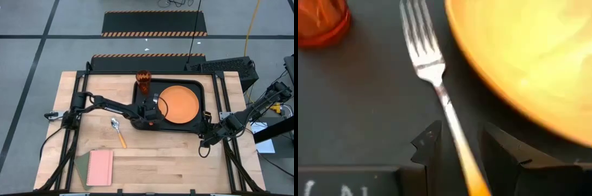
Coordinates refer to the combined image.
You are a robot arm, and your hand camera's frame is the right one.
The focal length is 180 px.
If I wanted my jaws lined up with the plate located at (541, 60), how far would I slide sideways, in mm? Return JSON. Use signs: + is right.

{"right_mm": 79}

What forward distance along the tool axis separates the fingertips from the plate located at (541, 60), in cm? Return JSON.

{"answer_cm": 7}

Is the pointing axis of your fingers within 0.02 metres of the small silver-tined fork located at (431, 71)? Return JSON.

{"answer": false}

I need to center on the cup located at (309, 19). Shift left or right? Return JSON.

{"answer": "left"}

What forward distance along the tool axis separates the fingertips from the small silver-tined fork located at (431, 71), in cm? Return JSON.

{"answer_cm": 6}

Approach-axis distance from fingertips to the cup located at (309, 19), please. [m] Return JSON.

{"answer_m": 0.05}

